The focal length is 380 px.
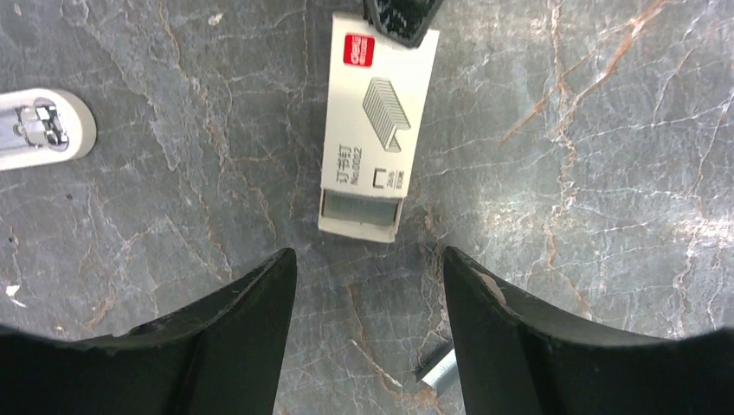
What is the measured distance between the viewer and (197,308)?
0.286ft

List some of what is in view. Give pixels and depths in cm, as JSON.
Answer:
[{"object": "pale staple box", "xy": [372, 130], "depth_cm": 11.7}, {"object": "white stapler", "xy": [44, 130], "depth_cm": 13.9}, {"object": "staples", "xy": [437, 367], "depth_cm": 16.9}]

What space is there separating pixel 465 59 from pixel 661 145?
7.9 cm

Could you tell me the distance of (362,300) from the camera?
0.532ft

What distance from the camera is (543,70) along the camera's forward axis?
0.431 feet

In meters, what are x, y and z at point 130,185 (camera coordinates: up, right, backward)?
(0.010, -0.100, -0.154)

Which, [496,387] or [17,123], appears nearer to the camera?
[496,387]

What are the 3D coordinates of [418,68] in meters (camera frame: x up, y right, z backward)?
(0.040, 0.013, -0.107)

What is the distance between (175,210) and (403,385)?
0.420 ft

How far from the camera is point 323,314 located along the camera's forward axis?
165 millimetres

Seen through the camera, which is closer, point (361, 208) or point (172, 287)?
point (361, 208)

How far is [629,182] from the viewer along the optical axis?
0.14 metres

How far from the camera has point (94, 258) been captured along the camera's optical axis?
0.540ft

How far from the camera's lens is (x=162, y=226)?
0.16m

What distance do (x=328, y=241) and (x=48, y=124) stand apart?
0.373 ft

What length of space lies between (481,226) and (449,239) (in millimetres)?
14

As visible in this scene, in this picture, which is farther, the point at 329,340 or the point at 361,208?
the point at 329,340

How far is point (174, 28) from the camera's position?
0.443 ft
